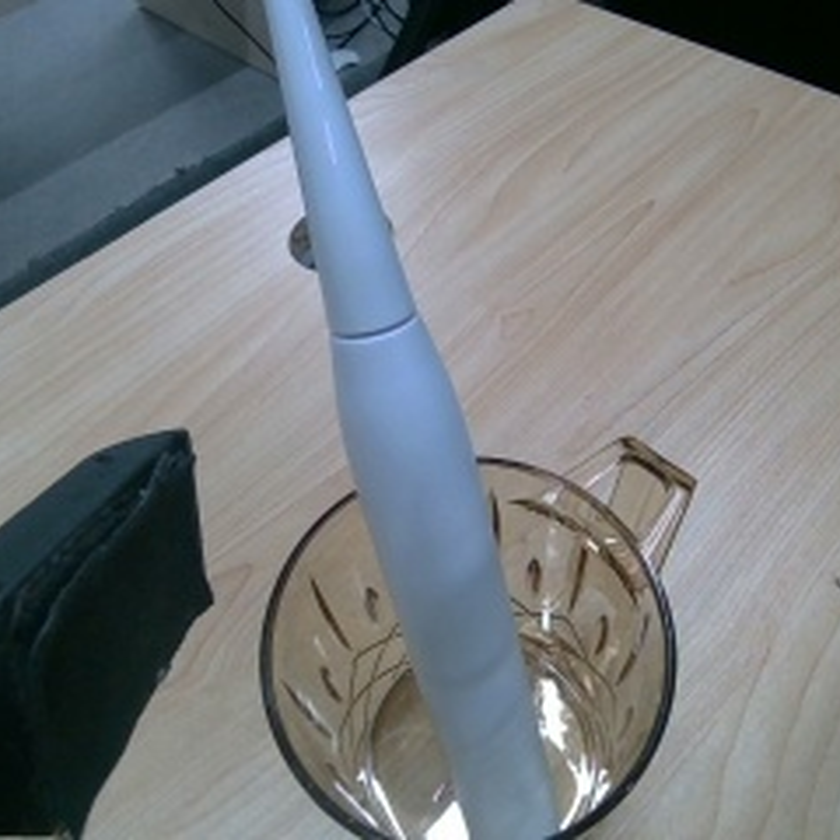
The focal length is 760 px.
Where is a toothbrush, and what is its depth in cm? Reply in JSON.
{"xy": [411, 435], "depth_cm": 13.3}
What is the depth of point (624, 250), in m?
0.344
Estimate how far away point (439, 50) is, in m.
0.455
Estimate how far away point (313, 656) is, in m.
0.169
